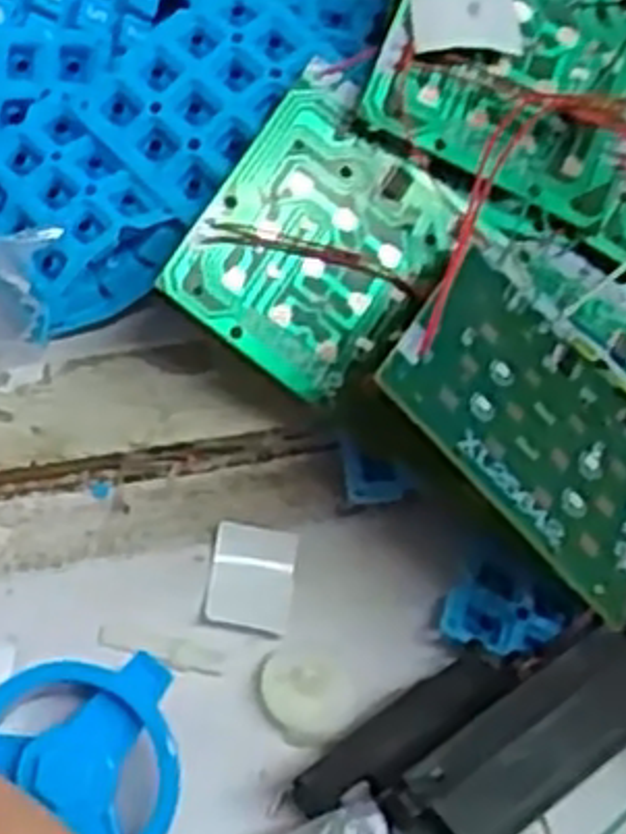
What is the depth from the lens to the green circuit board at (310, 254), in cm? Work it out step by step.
Edge pixels: (353, 87), (186, 313)
Real span across the view ≈ 7.0 cm
Span in pixels = sqrt((353 - 186)^2 + (313 - 87)^2) = 281 px
Focal length ≈ 1350 px
Depth = focal length * real span / span in pixels = 1350 * 7.0 / 281 = 33.6 cm
